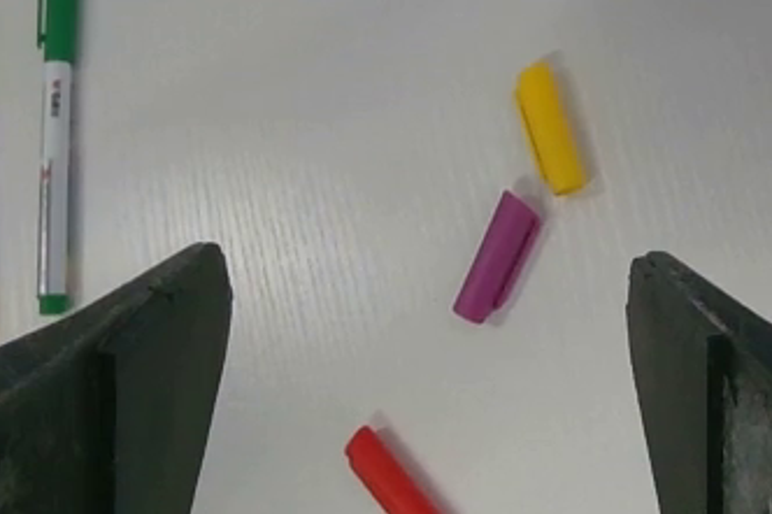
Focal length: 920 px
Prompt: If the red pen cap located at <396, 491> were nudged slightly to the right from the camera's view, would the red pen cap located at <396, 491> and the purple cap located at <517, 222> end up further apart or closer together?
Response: closer together

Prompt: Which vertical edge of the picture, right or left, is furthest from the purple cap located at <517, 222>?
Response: left

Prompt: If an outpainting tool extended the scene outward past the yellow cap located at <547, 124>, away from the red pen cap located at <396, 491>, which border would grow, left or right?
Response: right

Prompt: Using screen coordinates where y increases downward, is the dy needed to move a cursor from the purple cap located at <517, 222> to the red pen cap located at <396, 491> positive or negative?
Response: positive

